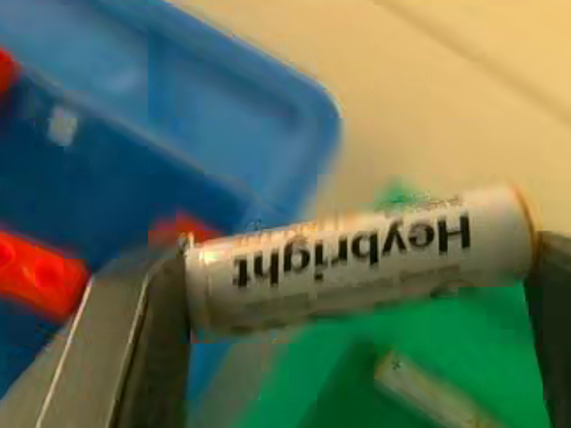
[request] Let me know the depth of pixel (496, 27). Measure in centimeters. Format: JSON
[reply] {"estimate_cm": 29.2}
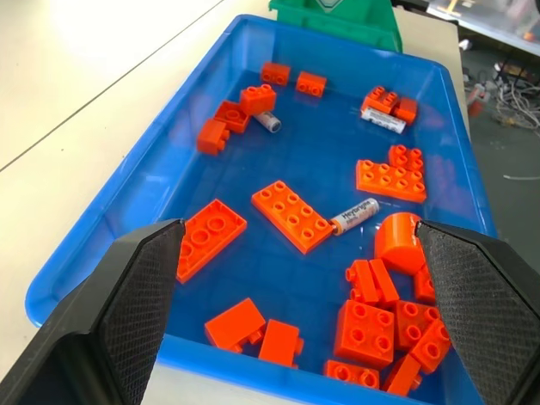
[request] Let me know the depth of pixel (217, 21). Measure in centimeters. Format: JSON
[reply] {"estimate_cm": 47.5}
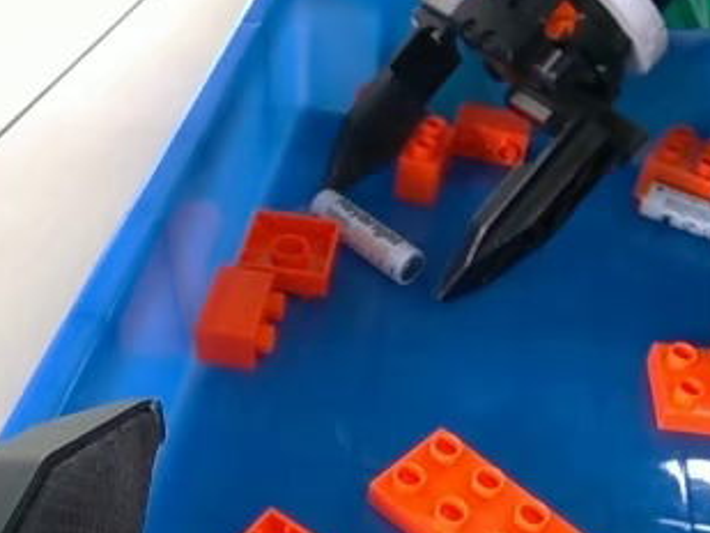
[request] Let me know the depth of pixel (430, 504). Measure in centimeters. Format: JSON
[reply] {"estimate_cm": 23.3}
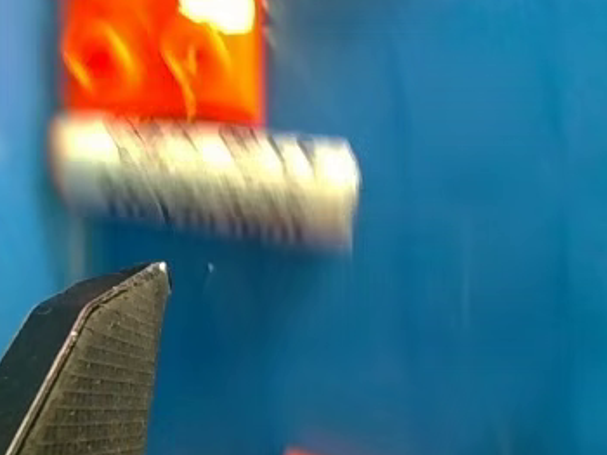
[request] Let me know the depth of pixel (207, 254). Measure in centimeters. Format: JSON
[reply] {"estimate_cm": 11.3}
